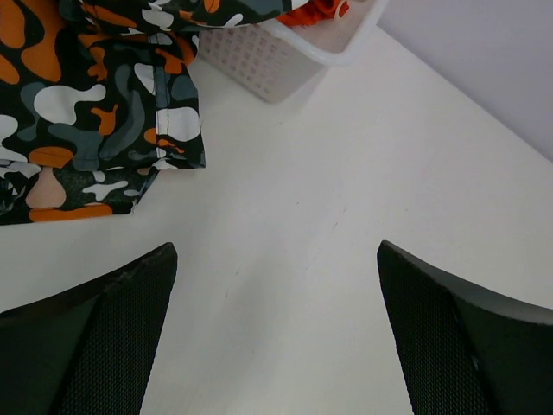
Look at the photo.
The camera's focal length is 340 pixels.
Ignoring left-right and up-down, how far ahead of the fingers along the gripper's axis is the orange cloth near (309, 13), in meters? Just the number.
0.372
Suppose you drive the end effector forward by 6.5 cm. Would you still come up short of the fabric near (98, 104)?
yep
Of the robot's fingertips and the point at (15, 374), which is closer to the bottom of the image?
the point at (15, 374)
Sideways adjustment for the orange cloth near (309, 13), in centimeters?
right by 4.2
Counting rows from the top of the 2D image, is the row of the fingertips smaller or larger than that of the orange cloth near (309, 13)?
larger
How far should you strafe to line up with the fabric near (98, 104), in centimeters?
left by 14.4
